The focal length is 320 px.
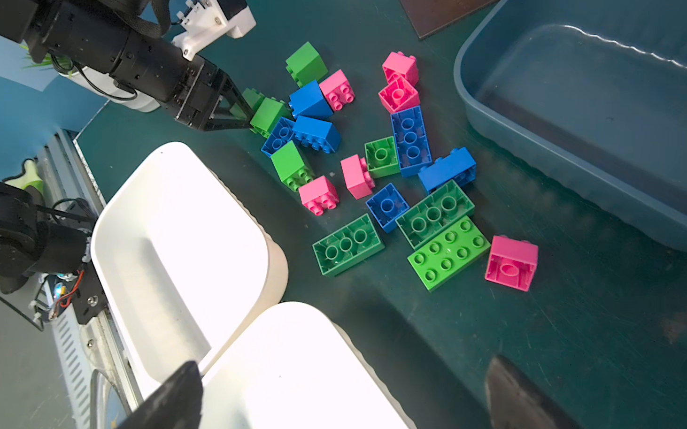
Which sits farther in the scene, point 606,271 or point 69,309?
point 69,309

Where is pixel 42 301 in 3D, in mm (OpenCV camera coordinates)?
(-447, 120, 466)

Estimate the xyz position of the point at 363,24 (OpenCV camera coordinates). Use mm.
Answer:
(27, -241, 413)

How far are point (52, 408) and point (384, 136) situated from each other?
51.4cm

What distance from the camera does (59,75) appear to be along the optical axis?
0.552 metres

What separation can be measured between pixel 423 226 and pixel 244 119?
0.248 metres

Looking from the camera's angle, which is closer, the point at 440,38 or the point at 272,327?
the point at 272,327

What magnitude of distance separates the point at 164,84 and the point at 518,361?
390 millimetres

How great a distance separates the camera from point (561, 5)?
11.60 inches

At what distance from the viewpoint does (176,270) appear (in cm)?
39.7

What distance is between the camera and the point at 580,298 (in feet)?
0.824

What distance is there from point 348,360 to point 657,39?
361 mm

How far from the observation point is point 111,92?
459mm

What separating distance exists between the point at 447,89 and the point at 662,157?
18.6cm

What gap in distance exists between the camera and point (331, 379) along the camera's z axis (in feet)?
0.961

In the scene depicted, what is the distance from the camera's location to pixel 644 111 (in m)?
0.269

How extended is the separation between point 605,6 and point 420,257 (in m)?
0.268

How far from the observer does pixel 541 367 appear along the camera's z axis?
249mm

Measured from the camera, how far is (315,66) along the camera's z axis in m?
0.393

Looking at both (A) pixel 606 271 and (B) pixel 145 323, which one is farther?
(B) pixel 145 323

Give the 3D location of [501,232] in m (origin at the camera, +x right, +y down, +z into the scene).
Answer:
(0.139, 0.013, 0.283)

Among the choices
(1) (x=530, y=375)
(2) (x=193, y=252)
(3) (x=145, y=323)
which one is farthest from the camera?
(2) (x=193, y=252)

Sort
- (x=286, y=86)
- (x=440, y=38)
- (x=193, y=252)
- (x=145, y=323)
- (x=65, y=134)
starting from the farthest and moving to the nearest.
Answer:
(x=65, y=134) > (x=286, y=86) > (x=193, y=252) > (x=440, y=38) > (x=145, y=323)
